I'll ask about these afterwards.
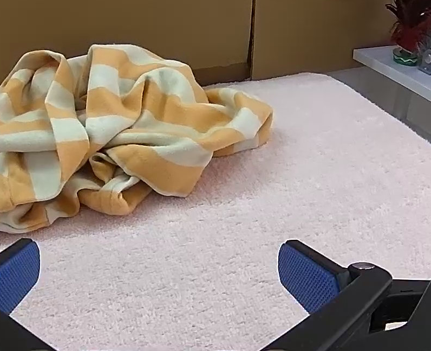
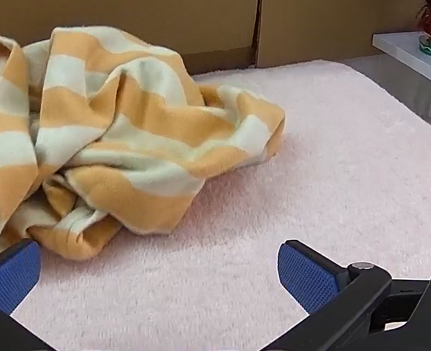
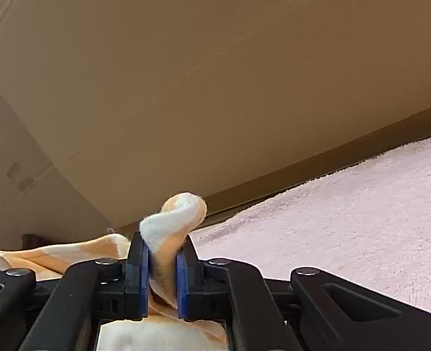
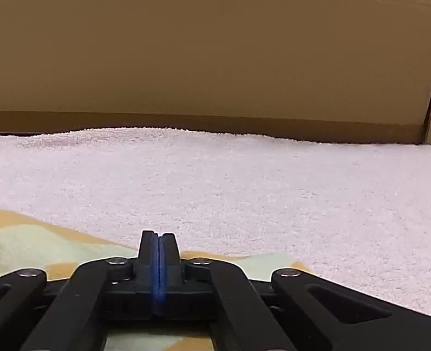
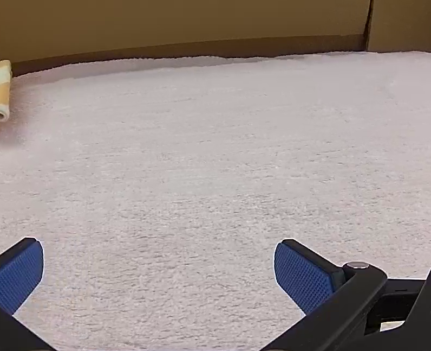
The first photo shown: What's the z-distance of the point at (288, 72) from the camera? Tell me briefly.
The point at (288, 72) sits 53.4 centimetres from the camera.
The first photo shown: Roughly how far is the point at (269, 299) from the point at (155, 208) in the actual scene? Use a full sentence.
The distance from the point at (269, 299) to the point at (155, 208) is 11.1 centimetres.
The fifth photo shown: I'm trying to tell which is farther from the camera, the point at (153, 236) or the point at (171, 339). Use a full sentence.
Between the point at (153, 236) and the point at (171, 339), the object deeper in the scene is the point at (153, 236).
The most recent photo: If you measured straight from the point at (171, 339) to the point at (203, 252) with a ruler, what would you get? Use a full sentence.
The straight-line distance between the point at (171, 339) and the point at (203, 252) is 5.7 centimetres.
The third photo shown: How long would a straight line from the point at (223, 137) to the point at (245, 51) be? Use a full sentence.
The Euclidean distance from the point at (223, 137) to the point at (245, 51) measures 10.7 centimetres.
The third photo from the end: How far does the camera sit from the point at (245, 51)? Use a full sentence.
The camera's distance to the point at (245, 51) comes out to 35.4 centimetres.
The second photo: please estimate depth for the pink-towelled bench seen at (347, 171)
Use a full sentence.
The z-distance from the camera to the pink-towelled bench seen at (347, 171) is 26.9 centimetres.
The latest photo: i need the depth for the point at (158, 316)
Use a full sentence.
The range from the camera to the point at (158, 316) is 18.5 centimetres.
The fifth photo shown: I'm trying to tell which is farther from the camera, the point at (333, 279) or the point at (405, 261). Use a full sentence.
Of the point at (333, 279) and the point at (405, 261), the more distant from the viewpoint is the point at (405, 261).
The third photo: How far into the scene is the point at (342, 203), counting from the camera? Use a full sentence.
The photo places the point at (342, 203) at a depth of 33.4 centimetres.
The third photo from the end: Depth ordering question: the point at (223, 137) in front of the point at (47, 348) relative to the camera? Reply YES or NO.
NO.
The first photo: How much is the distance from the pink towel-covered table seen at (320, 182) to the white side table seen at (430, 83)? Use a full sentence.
The distance of the pink towel-covered table seen at (320, 182) from the white side table seen at (430, 83) is about 27.9 centimetres.
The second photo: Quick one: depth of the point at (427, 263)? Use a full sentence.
Relative to the camera, the point at (427, 263) sits at a depth of 20.2 centimetres.
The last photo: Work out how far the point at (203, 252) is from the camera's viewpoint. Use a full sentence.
Seen from the camera, the point at (203, 252) lies at a depth of 21.8 centimetres.
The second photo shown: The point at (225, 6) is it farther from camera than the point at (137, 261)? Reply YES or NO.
YES.
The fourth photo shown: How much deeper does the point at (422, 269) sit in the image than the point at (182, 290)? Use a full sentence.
Along the optical axis, the point at (422, 269) is offset behind the point at (182, 290) by 12.2 centimetres.
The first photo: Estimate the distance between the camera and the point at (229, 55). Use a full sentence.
Measured from the camera, the point at (229, 55) is 48.9 centimetres away.
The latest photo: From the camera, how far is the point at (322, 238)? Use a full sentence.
Relative to the camera, the point at (322, 238) sits at a depth of 22.3 centimetres.
